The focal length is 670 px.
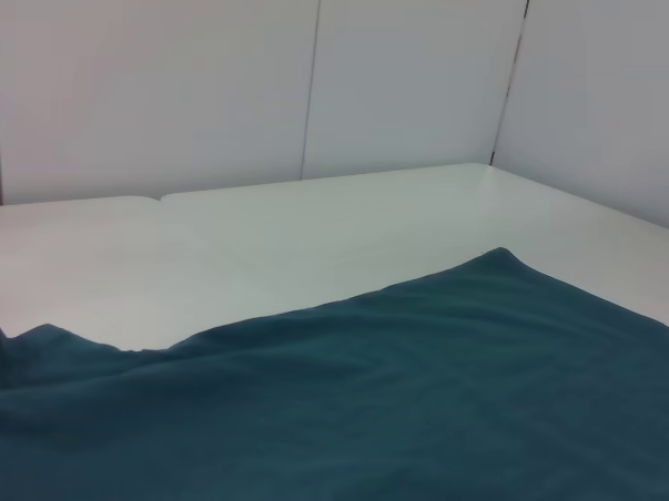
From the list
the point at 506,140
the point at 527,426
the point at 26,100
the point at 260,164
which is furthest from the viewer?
the point at 506,140

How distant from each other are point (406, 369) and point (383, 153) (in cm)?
57.1

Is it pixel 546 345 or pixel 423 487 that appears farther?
pixel 546 345

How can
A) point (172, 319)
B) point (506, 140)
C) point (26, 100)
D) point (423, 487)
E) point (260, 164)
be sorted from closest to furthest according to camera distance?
point (423, 487) → point (172, 319) → point (26, 100) → point (260, 164) → point (506, 140)

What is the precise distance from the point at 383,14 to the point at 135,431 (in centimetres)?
69.3

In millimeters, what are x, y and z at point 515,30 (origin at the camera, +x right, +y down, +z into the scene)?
(283, -344, 1057)

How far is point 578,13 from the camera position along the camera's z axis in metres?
0.980

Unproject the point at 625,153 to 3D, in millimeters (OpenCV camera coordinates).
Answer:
(407, -136, 945)

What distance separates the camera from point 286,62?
33.44 inches

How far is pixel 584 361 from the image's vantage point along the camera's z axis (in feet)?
1.739

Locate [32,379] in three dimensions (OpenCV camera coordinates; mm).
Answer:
(-188, 81, 424)

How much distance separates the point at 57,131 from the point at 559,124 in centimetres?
70.9

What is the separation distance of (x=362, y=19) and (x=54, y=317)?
0.578 meters

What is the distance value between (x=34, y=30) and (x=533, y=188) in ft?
2.308

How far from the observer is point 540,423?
17.49 inches

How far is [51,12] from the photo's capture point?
673 millimetres

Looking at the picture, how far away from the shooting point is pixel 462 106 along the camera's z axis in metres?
1.065

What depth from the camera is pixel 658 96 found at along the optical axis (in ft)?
2.938

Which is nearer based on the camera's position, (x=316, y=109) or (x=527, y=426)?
(x=527, y=426)

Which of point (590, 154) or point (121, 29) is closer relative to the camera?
point (121, 29)

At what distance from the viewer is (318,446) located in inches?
15.52

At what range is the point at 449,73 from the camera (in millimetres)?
1019

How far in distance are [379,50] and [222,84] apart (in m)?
0.241
